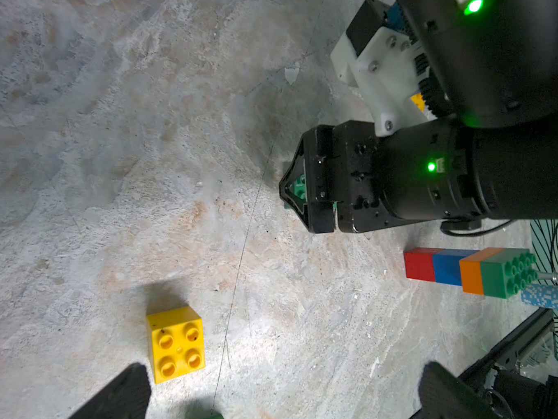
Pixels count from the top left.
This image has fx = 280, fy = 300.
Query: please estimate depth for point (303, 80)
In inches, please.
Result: 11.5 in.
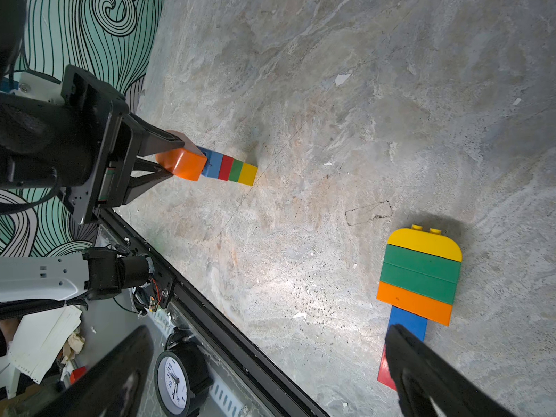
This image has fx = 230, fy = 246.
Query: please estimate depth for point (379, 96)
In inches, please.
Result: 12.1 in.
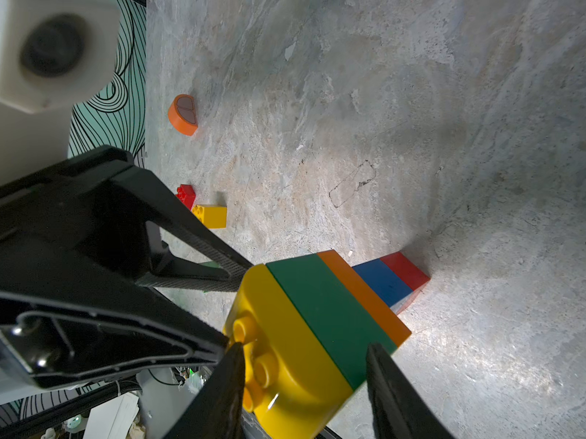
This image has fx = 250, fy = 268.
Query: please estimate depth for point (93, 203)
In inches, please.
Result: 4.3 in.
